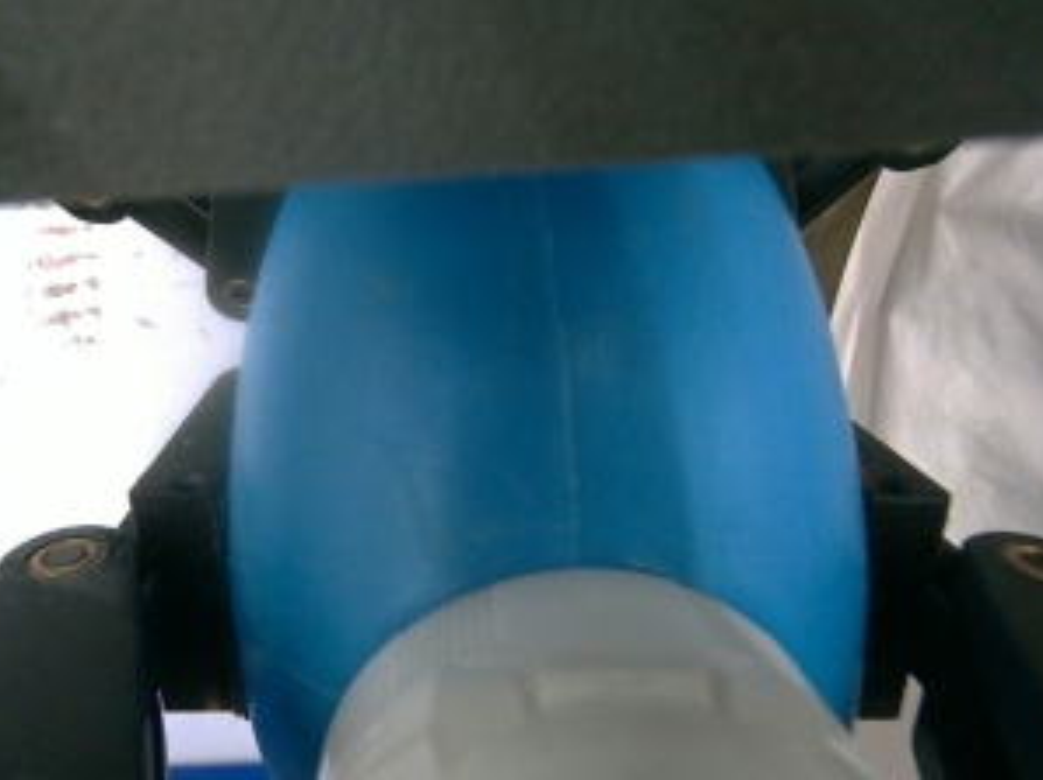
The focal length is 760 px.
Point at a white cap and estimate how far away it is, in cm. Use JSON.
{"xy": [582, 673], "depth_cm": 5.2}
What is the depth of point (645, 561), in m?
0.063
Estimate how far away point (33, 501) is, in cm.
31.6
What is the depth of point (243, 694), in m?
0.078
